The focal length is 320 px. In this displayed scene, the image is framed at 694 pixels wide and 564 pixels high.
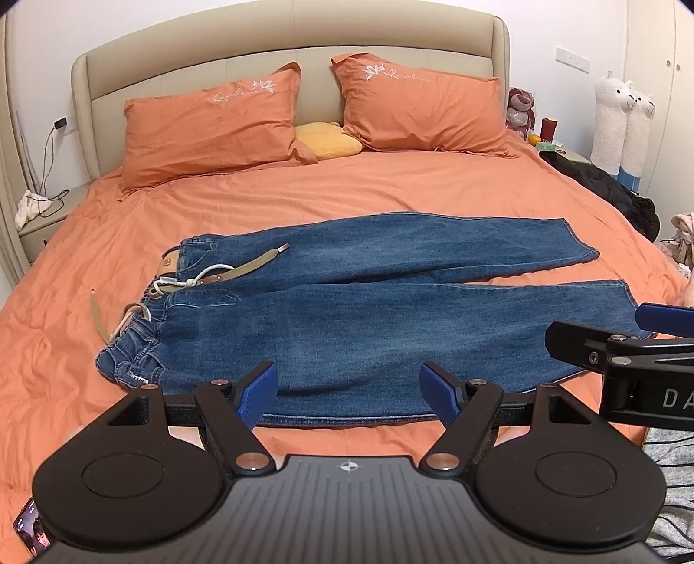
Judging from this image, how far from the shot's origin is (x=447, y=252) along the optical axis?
569 mm

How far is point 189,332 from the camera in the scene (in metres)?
0.41

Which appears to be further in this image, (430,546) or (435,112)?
(435,112)

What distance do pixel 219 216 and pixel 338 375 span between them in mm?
519

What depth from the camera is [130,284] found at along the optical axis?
0.52m

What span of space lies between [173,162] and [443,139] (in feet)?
2.98

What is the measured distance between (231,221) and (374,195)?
34.4 centimetres

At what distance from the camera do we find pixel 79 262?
1.877ft

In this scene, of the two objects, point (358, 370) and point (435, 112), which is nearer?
point (358, 370)

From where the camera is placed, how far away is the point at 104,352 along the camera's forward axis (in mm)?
337

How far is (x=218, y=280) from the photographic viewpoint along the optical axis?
51.5 cm

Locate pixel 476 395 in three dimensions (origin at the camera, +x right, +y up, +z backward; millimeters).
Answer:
(39, -33, -88)

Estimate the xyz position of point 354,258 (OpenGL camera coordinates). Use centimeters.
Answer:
(1.2, 4.7, -54.8)

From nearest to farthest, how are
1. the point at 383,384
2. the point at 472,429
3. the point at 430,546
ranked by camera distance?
the point at 430,546, the point at 472,429, the point at 383,384

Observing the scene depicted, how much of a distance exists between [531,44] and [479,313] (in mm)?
1582

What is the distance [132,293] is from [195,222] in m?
0.26

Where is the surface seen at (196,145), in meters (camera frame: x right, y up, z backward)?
(-0.473, 0.441, -0.856)

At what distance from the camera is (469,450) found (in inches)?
2.43

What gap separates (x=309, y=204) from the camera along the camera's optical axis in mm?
724

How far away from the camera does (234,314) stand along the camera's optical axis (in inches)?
16.64

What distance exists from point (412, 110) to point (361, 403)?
96.8 cm

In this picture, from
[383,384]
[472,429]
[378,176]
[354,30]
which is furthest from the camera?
[354,30]
